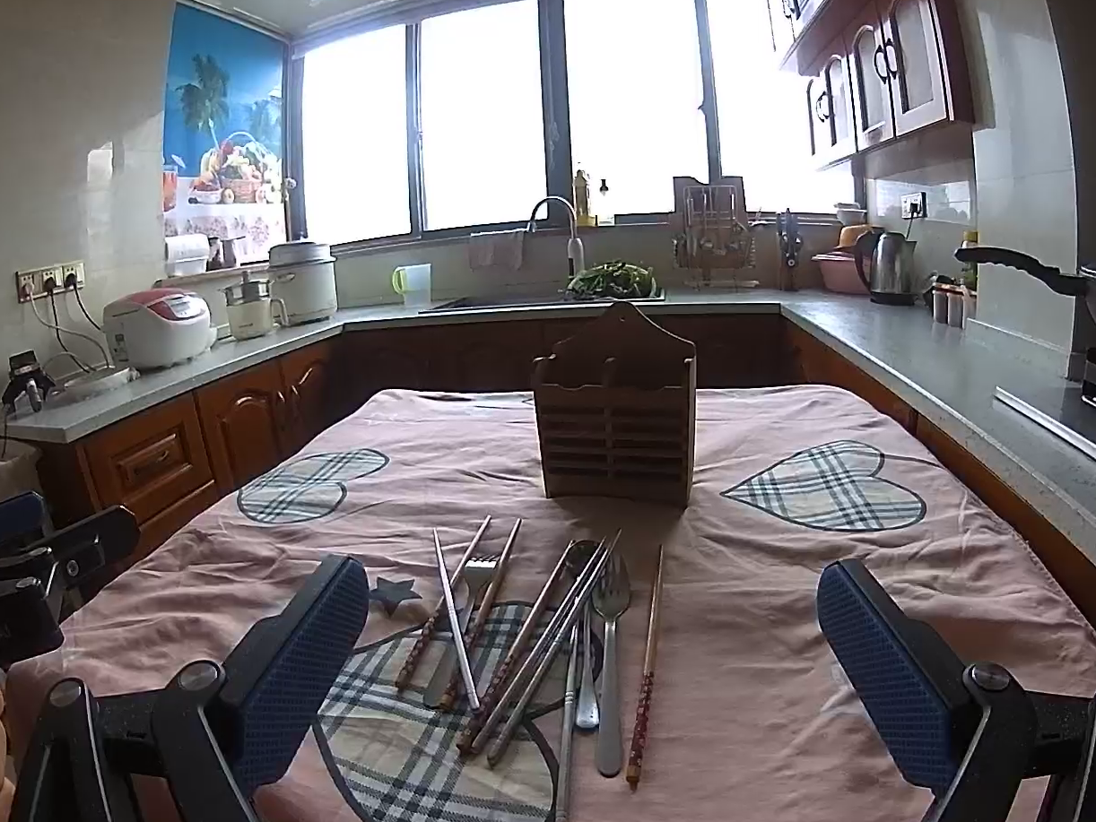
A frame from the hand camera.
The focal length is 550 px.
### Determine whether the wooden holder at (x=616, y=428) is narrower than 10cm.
no

